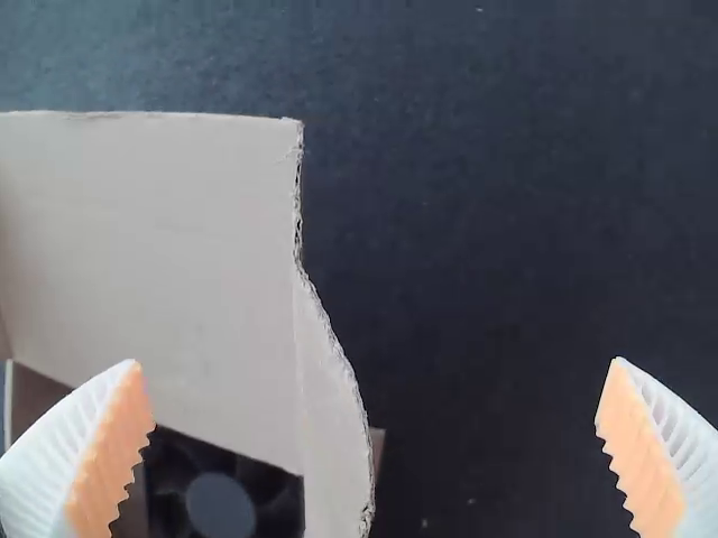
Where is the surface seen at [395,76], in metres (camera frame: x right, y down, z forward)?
(0.015, -0.108, 0.308)

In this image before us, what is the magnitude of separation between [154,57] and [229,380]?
0.25 metres

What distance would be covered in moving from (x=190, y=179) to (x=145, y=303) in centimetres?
5.4

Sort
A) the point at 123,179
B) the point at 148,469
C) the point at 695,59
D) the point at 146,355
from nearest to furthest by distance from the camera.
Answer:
the point at 123,179
the point at 146,355
the point at 695,59
the point at 148,469

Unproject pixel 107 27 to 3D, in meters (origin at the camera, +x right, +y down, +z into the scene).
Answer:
(-0.185, -0.182, 0.366)

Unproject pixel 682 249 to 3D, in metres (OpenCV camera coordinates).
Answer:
(0.153, -0.016, 0.264)

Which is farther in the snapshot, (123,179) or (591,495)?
(591,495)

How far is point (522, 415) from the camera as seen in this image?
28.1cm

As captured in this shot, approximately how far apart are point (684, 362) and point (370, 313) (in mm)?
160

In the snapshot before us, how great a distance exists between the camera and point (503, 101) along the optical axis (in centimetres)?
29.3

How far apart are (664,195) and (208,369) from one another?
22.2 cm

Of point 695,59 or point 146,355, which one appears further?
point 695,59

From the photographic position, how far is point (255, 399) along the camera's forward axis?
0.20m

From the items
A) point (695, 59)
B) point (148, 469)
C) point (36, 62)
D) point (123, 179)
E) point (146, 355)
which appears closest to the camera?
point (123, 179)

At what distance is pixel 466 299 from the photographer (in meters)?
0.29

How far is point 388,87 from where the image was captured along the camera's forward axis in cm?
30.9

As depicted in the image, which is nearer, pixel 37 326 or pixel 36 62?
pixel 37 326

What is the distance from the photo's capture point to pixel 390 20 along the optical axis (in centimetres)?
31.1

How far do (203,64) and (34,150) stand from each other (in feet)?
0.57

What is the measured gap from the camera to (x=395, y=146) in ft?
1.00

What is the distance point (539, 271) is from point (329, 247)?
0.343ft

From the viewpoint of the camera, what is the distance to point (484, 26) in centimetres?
29.8

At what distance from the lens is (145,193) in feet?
0.59
